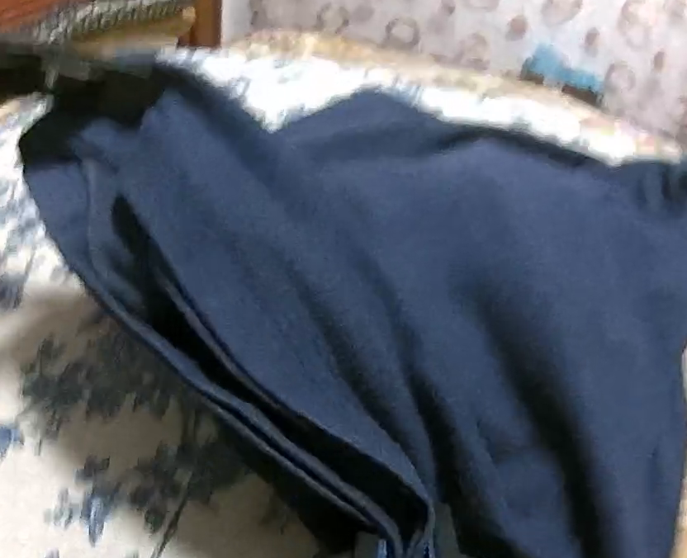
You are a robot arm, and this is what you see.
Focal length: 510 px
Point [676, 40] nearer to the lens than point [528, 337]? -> no
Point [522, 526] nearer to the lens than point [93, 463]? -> yes
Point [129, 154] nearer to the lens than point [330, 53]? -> yes
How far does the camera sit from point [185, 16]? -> about 52.2 centimetres
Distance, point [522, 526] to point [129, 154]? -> about 15.3 centimetres
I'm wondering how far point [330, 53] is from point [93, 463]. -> about 149.9 centimetres
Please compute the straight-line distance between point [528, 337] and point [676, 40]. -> about 214.8 centimetres
